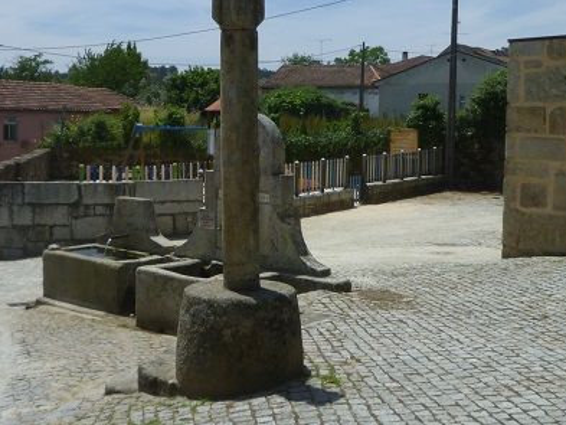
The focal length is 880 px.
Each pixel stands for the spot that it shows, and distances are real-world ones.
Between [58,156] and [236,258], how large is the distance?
1911 centimetres

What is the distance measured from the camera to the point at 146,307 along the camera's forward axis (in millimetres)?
9363

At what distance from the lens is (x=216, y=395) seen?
5.92 meters

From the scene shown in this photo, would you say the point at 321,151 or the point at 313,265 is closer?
the point at 313,265

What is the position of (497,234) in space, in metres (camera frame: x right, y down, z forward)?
(3.93, 0.40, 16.41)

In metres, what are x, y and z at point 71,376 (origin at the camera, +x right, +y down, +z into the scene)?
(-1.86, 1.44, 7.68)

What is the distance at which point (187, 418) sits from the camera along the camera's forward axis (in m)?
5.58

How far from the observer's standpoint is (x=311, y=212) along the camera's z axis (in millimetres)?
21401

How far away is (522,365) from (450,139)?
22.2 m

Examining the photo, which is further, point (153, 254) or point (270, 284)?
point (153, 254)

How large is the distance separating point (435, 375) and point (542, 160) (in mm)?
5627

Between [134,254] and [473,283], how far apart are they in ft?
14.0

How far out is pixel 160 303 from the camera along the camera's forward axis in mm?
9200

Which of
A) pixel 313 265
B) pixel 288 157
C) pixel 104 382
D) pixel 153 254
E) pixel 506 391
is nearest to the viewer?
pixel 506 391

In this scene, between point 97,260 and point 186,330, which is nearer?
point 186,330

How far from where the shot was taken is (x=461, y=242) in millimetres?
15289

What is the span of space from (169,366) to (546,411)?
8.81 feet

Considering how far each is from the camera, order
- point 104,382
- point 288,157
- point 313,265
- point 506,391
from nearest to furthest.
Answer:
point 506,391, point 104,382, point 313,265, point 288,157

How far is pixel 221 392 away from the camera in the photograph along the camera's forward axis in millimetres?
5910

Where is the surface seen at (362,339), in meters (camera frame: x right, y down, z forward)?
(0.63, 1.02, 7.13)

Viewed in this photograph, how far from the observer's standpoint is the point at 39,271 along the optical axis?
14303 millimetres

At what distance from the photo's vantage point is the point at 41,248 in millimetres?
15886

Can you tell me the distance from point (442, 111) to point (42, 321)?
71.3 feet
